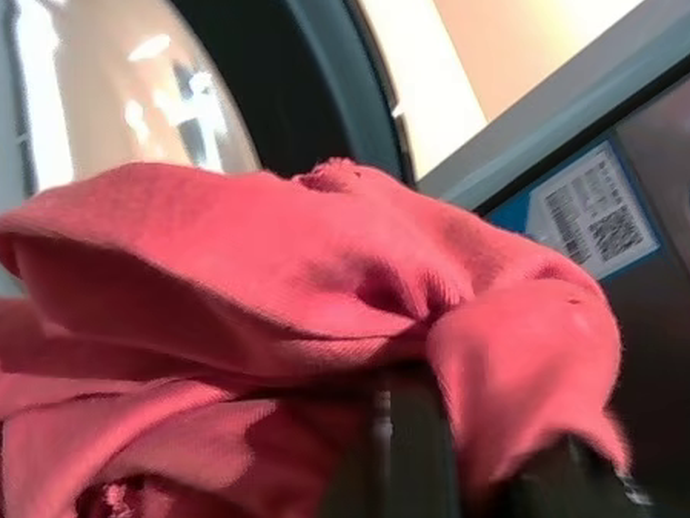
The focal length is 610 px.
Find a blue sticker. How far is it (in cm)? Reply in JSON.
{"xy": [584, 211], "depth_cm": 26.3}
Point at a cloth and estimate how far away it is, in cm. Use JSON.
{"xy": [281, 288], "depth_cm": 10.6}
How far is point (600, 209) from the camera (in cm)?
25.8
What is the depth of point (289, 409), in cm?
11.2
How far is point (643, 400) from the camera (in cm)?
24.2
